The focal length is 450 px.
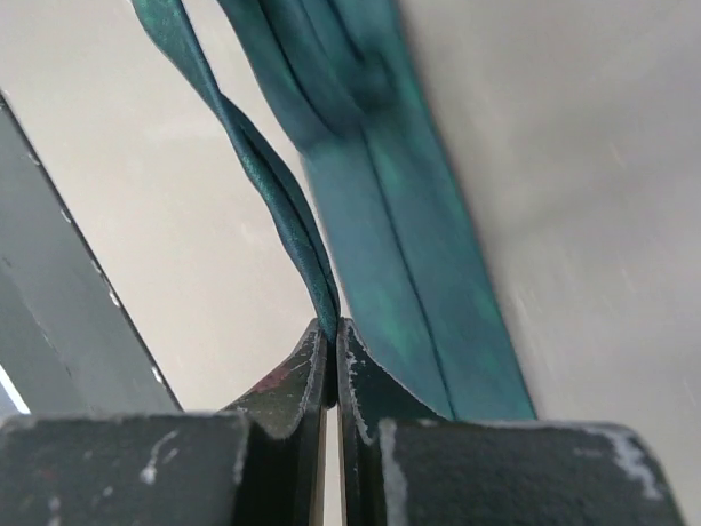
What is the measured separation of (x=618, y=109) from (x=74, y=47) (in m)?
0.265

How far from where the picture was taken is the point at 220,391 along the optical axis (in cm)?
26.6

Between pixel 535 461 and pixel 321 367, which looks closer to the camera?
pixel 535 461

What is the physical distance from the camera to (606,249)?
0.630 feet

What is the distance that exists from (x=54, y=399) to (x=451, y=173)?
0.977 feet

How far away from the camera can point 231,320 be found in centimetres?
25.1

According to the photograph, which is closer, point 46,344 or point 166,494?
point 166,494

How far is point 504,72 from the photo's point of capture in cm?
18.6

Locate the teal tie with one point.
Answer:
(403, 207)

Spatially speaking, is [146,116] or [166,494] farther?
[146,116]

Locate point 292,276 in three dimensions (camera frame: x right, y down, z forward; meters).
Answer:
(-0.031, 0.007, 0.235)

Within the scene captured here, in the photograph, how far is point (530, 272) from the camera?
203mm

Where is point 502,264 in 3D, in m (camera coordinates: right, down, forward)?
(0.069, 0.001, 0.205)

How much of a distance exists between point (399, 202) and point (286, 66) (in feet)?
0.260

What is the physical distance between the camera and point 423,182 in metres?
0.199

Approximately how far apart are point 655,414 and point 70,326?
1.080ft

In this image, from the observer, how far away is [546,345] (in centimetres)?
20.9

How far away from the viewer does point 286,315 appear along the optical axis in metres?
0.241
